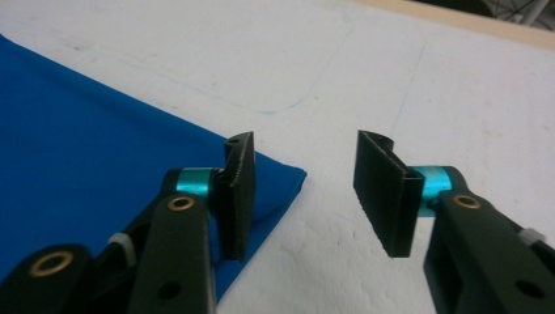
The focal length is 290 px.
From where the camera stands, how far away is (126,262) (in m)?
0.067

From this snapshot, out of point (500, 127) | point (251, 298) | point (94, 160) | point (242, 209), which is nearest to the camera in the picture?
point (242, 209)

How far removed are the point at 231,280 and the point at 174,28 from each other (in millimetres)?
261

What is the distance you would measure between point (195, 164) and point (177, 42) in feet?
0.519

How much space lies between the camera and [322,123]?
211 mm

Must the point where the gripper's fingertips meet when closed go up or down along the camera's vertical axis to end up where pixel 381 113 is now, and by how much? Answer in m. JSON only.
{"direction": "up", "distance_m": 0.040}

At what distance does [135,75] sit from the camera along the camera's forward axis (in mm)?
249

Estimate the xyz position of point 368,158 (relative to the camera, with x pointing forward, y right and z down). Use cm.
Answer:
(10.2, 3.3, 0.1)

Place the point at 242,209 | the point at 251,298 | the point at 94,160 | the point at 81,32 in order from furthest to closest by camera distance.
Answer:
the point at 81,32 > the point at 94,160 > the point at 251,298 > the point at 242,209

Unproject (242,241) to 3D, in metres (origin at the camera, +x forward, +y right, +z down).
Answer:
(0.084, -0.010, 0.025)

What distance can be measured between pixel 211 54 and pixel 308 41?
0.094m

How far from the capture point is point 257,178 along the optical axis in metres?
0.180

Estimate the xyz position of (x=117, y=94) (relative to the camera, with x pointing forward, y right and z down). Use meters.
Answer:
(0.228, -0.129, -0.050)

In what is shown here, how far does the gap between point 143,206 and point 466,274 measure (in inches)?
6.23

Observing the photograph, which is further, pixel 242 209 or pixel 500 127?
pixel 500 127

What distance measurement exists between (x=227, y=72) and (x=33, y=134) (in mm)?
150

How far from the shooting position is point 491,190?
17.6 cm

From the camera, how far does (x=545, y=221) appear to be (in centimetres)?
16.3

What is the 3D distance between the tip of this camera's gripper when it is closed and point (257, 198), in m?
0.066

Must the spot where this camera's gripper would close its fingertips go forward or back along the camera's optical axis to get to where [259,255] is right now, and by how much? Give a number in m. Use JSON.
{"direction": "forward", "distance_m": 0.042}

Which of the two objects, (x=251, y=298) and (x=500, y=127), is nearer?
(x=251, y=298)

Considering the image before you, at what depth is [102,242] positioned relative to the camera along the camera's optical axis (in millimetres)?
153

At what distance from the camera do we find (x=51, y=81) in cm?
24.1

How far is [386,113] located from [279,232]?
0.125m

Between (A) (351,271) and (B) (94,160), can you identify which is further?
(B) (94,160)

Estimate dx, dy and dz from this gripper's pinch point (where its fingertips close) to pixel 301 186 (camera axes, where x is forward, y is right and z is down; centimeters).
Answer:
(6.6, 0.7, 1.2)

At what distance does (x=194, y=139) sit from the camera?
0.195 meters
